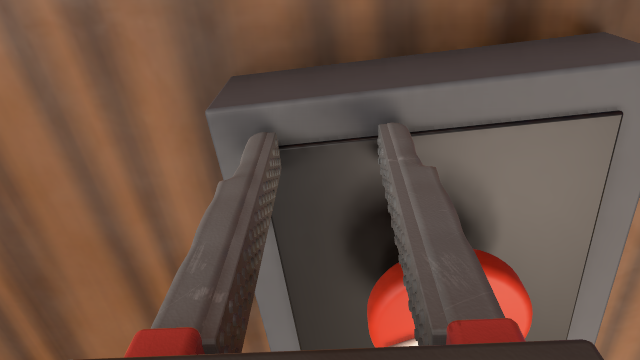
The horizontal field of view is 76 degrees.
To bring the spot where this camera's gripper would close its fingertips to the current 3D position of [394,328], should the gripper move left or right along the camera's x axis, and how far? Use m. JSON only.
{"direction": "right", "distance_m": 0.027}

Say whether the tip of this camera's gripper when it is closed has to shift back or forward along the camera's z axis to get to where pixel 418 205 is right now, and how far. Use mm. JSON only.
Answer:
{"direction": "back", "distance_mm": 58}

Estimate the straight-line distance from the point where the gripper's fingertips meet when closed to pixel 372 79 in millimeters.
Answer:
34

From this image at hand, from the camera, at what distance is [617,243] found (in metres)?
0.192

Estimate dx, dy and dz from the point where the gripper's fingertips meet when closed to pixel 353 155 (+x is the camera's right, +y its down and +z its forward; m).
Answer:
(0.010, 0.003, 0.002)

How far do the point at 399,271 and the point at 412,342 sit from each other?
31mm

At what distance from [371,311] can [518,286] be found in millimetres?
57

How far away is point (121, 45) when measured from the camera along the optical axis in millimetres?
202

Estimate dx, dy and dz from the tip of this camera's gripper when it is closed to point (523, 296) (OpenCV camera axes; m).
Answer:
(0.074, 0.058, -0.010)

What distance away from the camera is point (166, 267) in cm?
27.2

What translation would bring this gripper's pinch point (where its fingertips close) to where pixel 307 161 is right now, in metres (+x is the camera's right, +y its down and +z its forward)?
(-0.009, 0.006, 0.004)

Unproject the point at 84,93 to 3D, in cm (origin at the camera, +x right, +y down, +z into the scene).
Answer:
(-12.2, -4.5, 21.4)

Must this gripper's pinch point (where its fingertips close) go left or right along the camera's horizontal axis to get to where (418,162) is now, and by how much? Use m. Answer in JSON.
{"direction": "right", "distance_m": 0.028}

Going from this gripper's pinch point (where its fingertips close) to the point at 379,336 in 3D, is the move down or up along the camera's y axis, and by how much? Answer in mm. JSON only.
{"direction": "down", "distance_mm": 78}

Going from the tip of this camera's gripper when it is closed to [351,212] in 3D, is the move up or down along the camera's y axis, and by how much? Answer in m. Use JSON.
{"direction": "down", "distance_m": 0.028}

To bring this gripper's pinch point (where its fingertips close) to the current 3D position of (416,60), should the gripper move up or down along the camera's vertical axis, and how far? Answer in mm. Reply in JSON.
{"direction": "up", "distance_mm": 41}

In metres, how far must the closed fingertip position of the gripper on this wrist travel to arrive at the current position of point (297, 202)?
0.030

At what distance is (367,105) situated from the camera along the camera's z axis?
0.162 m

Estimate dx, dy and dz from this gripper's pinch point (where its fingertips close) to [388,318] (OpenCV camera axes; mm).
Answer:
(24, 68, -3)

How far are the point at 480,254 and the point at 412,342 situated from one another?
0.045 meters
